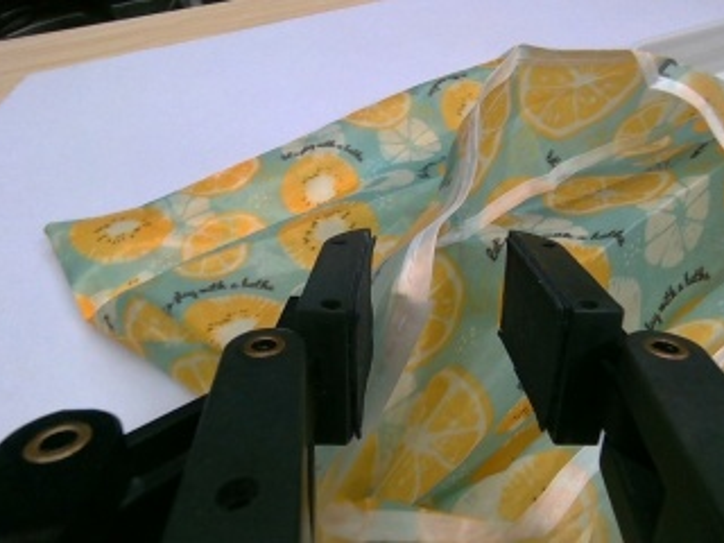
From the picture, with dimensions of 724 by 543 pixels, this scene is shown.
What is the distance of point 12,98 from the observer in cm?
35.8

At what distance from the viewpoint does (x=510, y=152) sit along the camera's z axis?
182 millimetres

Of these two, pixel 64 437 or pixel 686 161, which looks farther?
pixel 686 161

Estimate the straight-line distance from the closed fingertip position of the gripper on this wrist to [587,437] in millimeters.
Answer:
43

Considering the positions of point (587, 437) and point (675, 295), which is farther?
point (675, 295)

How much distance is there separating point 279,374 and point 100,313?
203 millimetres

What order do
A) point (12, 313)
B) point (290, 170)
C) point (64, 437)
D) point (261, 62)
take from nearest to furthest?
point (64, 437) < point (12, 313) < point (290, 170) < point (261, 62)

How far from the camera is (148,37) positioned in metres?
0.44

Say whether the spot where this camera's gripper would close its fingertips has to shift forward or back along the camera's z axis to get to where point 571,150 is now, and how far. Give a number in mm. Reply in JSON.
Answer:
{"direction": "forward", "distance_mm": 74}

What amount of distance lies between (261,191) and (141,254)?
73mm

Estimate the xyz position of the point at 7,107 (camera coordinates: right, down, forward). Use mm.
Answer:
(-237, -110, 352)

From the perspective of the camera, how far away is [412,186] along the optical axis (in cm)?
27.3

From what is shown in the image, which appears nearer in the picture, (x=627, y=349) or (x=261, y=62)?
(x=627, y=349)

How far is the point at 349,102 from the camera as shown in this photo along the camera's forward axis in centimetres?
35.4

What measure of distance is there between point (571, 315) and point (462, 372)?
9.0 cm

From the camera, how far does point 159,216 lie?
282 millimetres

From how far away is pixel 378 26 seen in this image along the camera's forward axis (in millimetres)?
421

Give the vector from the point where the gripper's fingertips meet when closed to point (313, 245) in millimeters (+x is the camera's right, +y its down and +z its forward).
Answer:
(-43, -20, 126)

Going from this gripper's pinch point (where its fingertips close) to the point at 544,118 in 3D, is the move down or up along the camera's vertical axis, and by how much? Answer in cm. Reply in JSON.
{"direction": "up", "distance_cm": 6.6}

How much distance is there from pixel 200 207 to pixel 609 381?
254 millimetres

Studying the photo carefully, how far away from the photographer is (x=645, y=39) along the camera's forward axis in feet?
1.37

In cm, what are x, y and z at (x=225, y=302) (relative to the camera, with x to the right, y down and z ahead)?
(-5.6, 1.3, 21.1)

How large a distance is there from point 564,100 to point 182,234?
0.664ft

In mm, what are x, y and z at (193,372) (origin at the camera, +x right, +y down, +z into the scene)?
(-72, 43, 218)

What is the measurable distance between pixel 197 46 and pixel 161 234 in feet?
0.66

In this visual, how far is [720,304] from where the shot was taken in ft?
0.57

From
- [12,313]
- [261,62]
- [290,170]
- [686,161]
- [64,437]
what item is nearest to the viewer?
[64,437]
